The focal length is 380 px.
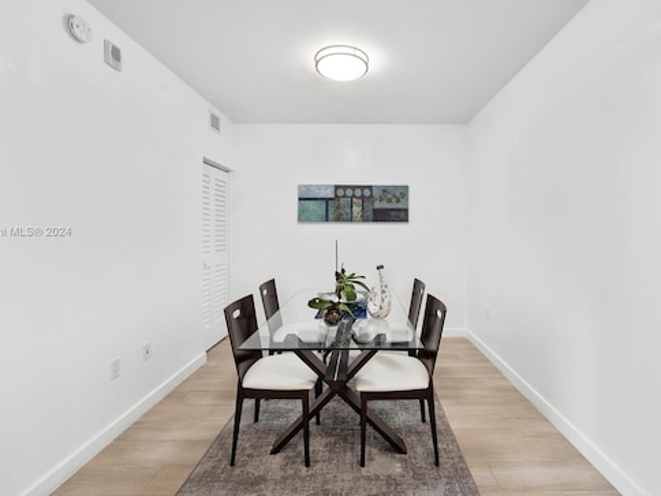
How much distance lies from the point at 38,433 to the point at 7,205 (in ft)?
3.52

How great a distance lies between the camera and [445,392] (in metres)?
2.98

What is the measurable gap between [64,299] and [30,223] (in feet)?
1.41

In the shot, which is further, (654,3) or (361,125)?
(361,125)

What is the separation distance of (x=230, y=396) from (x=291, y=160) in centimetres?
263

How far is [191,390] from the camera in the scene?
3.04 meters

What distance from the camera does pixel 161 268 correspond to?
2915 mm

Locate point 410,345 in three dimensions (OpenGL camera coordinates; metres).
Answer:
(0.41, -0.49, -1.94)

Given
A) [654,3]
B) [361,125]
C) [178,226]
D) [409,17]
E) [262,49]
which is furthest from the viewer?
[361,125]

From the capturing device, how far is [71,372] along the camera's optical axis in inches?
79.0

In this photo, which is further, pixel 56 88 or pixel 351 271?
pixel 351 271

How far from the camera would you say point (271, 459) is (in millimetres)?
2148

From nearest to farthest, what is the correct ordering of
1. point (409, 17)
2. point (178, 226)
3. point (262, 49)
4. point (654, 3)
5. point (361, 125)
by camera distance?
point (654, 3), point (409, 17), point (262, 49), point (178, 226), point (361, 125)

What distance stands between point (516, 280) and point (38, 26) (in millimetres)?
3462

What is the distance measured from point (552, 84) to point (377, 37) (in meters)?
1.20

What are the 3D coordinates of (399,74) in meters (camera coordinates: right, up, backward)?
(0.56, 1.40, -2.95)

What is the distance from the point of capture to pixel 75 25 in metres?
1.95

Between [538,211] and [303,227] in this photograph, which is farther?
[303,227]

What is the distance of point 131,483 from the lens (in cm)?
196

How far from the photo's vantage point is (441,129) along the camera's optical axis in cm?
435

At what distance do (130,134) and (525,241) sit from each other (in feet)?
9.69

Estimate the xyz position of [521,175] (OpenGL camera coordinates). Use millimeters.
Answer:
(1517, 580, -2949)

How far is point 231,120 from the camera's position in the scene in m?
4.25
